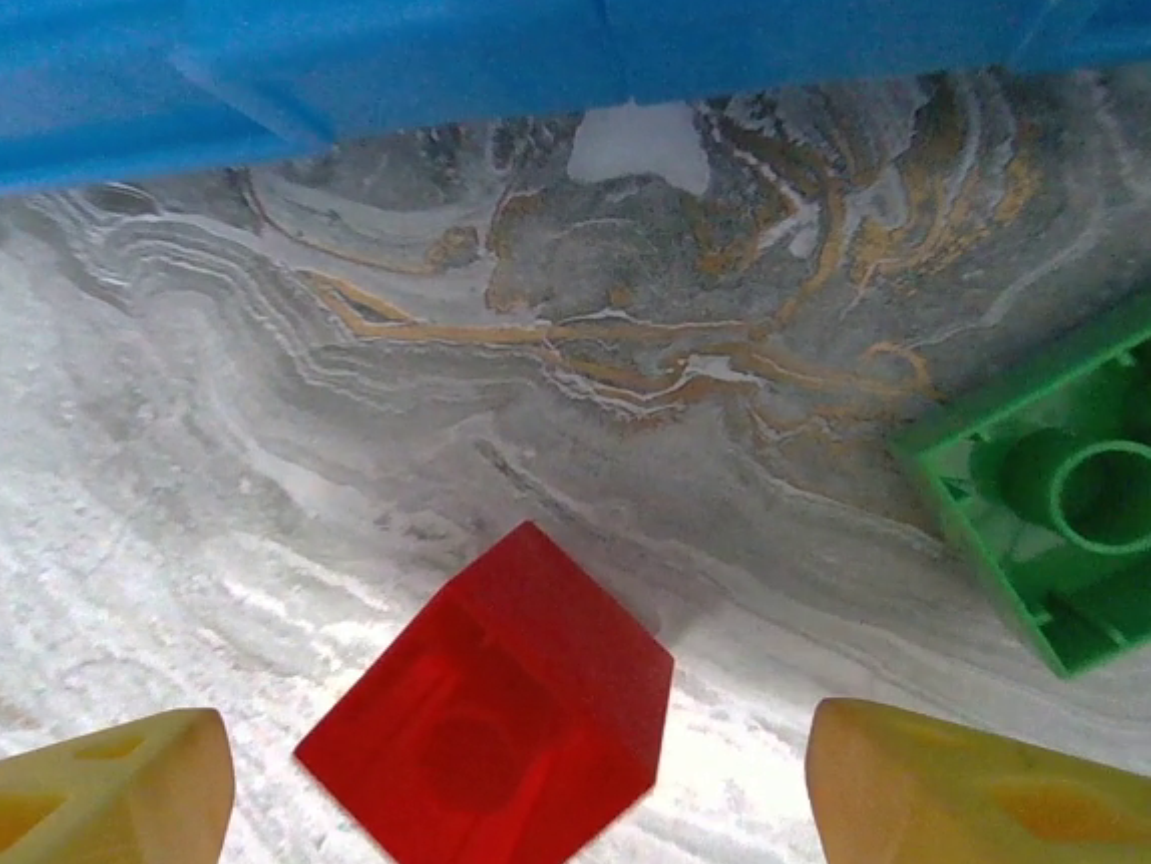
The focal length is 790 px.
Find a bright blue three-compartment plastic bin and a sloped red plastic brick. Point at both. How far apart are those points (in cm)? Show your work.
Bright blue three-compartment plastic bin: pixel (17, 77), depth ≈ 8.6 cm
Sloped red plastic brick: pixel (498, 736), depth ≈ 9.0 cm
Gap in the image plane ≈ 9.1 cm
Depth gap = 9.0 - 8.6 = 0.4 cm
Total distance = √(gap in the image plane² + depth gap²) = √(9.1² + 0.4²) = 9.1 cm
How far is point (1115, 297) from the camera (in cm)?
10.5
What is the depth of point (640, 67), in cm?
8.3
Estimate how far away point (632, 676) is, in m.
0.105
